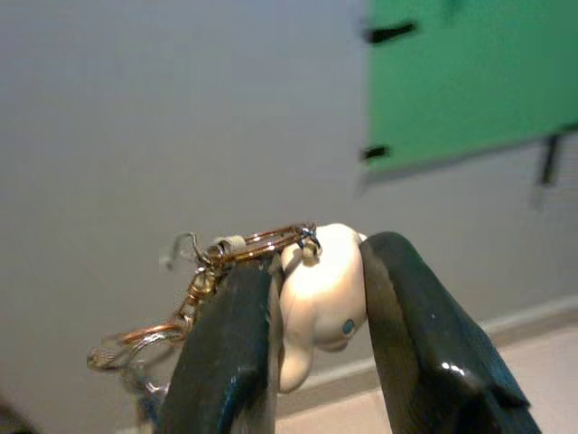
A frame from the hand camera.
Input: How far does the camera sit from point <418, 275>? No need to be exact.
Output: The camera is 7 cm from point <418, 275>.
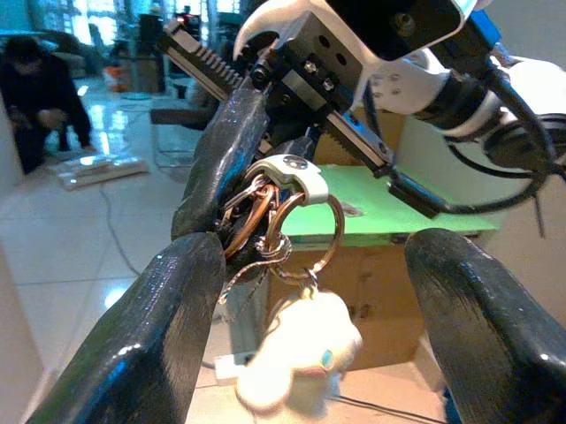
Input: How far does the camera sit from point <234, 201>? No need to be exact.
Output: The camera is 11 cm from point <234, 201>.
